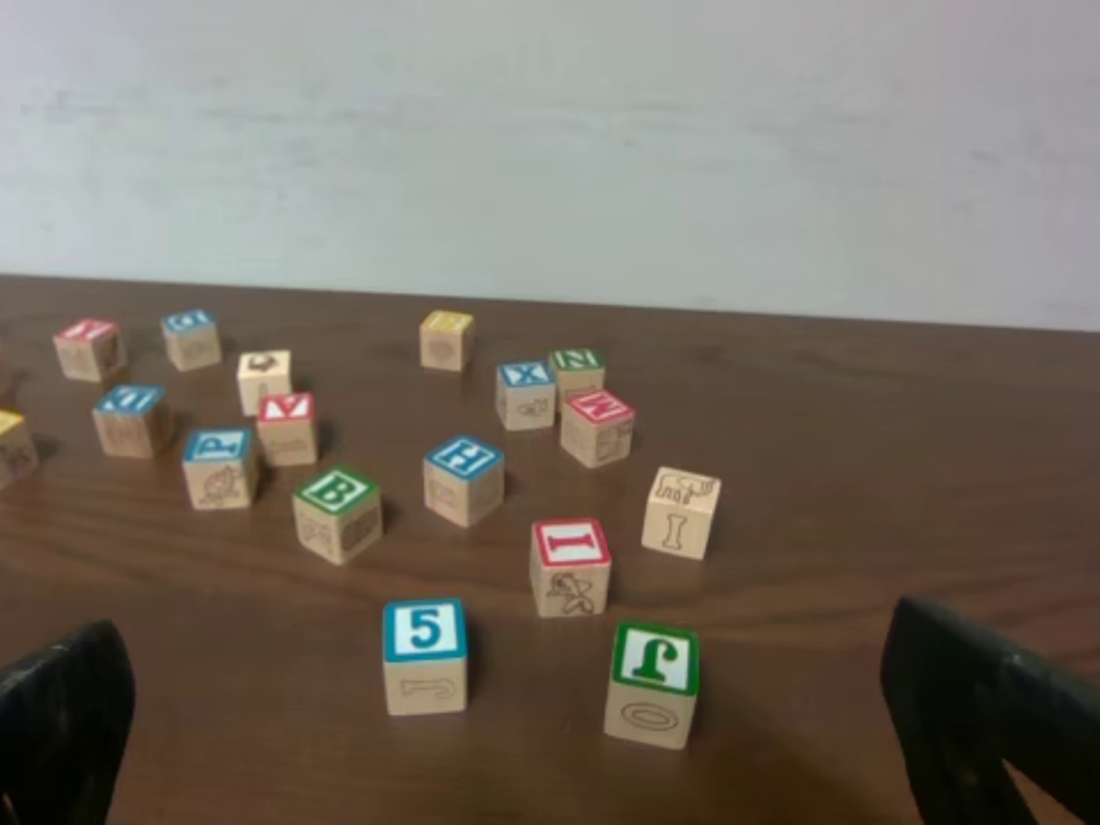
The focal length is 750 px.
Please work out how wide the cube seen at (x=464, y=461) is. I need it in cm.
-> 4 centimeters
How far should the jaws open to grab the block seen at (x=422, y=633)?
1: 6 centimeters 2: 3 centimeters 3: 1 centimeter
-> 2
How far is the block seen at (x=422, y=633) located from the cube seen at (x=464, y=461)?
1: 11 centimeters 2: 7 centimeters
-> 1
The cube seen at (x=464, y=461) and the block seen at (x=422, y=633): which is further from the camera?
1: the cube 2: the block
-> 1
